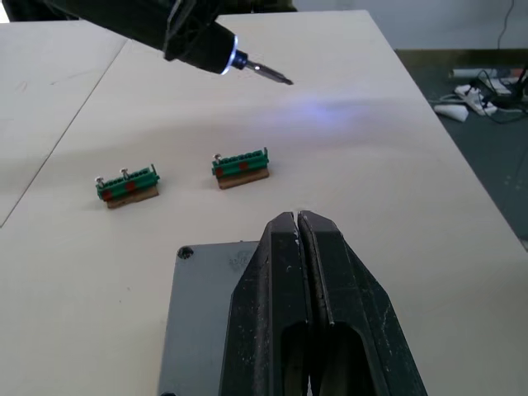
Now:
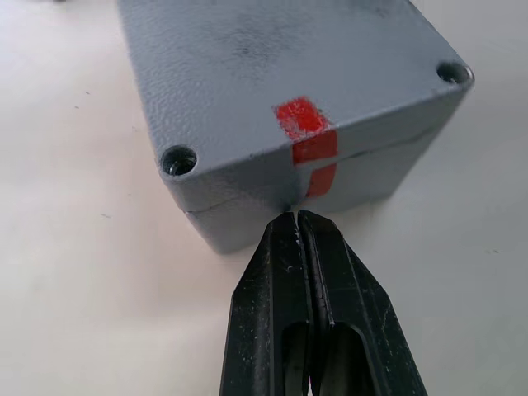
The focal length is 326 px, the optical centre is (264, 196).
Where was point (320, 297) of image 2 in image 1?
on the gripper
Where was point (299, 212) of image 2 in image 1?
on the gripper
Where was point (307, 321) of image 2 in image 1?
on the gripper
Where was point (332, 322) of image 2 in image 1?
on the gripper
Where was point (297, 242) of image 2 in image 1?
on the gripper
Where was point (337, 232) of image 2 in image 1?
on the gripper
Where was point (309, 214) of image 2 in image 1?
on the gripper
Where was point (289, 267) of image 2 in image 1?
on the gripper
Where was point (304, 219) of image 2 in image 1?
on the gripper
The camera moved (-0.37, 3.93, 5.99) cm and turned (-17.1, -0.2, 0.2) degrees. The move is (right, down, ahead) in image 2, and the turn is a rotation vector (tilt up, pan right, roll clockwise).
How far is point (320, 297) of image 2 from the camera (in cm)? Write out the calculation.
In image 1: it moves with the camera, so can't triangulate
Depth ≈ 6.2 cm
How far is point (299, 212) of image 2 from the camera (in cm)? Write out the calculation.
In image 1: it moves with the camera, so can't triangulate
Depth ≈ 8.9 cm
